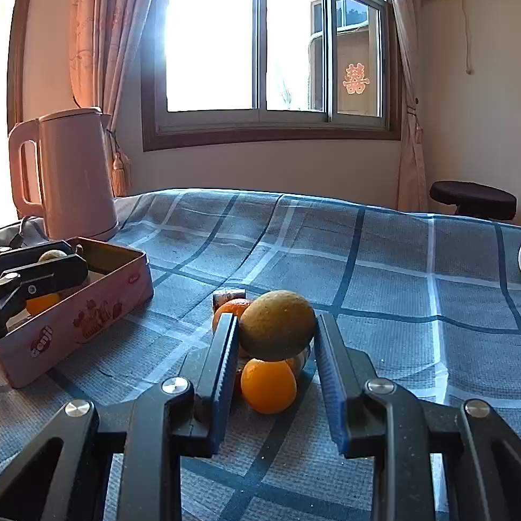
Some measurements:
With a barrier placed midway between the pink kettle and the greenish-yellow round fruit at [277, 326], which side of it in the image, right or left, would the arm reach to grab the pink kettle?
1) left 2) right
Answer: 1)
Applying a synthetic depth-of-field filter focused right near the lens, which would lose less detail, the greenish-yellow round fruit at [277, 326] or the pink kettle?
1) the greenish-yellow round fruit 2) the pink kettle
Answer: 1)
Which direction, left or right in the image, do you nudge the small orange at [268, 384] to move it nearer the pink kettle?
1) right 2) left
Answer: 2)
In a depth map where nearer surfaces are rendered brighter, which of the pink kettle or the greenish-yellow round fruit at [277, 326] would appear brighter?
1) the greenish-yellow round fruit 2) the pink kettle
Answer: 1)
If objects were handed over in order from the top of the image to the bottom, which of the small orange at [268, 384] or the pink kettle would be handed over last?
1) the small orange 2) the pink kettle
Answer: 1)
